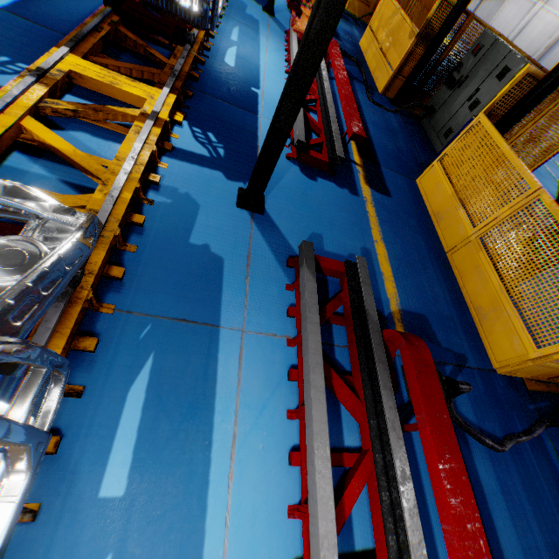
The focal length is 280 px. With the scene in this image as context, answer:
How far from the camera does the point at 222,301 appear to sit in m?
2.74

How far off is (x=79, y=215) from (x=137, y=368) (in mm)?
1199

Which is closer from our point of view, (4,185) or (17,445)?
(17,445)

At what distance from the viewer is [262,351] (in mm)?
2633

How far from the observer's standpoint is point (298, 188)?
13.8 ft

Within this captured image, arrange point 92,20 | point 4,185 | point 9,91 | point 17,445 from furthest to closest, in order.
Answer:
point 92,20 → point 9,91 → point 4,185 → point 17,445

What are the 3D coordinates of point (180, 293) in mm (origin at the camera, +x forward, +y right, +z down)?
(2621, -930, 135)

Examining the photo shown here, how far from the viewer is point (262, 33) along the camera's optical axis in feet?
23.2

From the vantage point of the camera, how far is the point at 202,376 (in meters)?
2.32

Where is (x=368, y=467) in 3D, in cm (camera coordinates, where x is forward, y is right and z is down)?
(228, 72, 153)

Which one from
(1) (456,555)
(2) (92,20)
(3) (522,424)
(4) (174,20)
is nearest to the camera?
(1) (456,555)

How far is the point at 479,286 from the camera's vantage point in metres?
4.20

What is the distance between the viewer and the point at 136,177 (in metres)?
2.86

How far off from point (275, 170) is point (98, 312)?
3067mm

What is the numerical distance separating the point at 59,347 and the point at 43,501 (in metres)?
0.88

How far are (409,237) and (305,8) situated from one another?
6.30 metres

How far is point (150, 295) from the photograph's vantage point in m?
2.51

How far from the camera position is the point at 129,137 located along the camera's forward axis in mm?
3115

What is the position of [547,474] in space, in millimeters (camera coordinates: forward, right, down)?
(3162, 3029, 2209)

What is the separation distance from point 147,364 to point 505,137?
7.58 metres

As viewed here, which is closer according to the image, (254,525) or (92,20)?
(254,525)

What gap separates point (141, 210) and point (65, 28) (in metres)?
3.55

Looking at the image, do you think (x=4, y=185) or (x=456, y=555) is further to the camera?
(x=456, y=555)
